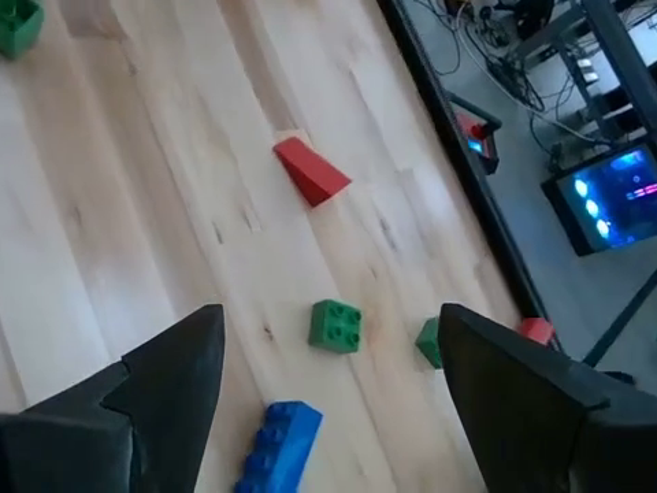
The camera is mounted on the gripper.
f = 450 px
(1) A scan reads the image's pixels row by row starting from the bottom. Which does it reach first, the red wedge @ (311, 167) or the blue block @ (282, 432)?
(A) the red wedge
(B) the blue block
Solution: B
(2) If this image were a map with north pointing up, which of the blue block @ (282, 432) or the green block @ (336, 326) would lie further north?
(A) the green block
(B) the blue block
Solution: A
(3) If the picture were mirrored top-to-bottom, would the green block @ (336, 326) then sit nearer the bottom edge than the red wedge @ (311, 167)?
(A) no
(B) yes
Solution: A
